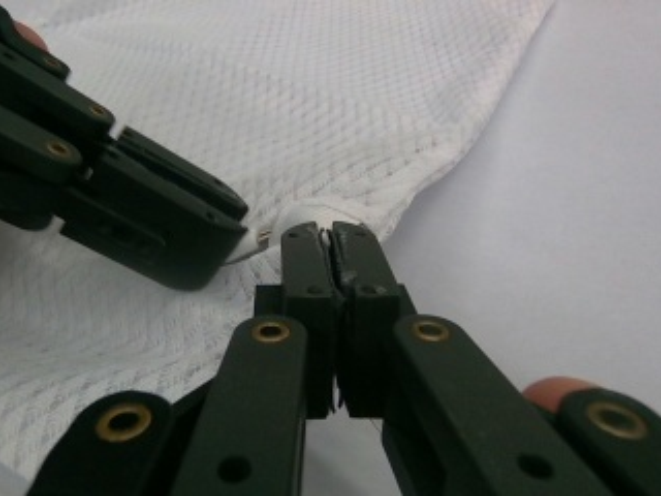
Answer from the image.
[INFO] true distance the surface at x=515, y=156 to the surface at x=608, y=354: 3.6 inches.
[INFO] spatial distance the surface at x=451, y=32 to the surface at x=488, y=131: 3.7 inches.
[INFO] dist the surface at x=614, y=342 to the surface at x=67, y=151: 6.3 inches.
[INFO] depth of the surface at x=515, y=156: 7.7 inches.
